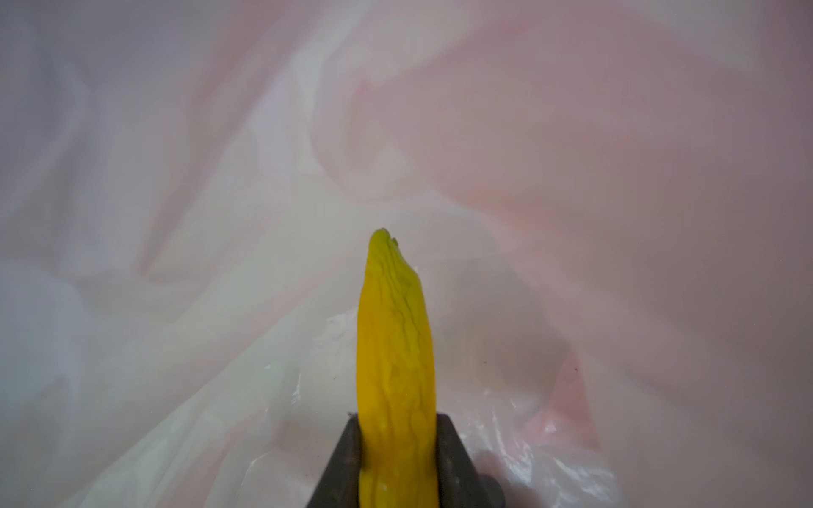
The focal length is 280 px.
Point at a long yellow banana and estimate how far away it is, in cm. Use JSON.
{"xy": [394, 357], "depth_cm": 8.6}
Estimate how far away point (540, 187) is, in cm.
17.5
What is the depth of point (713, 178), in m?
0.148
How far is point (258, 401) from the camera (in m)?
0.203
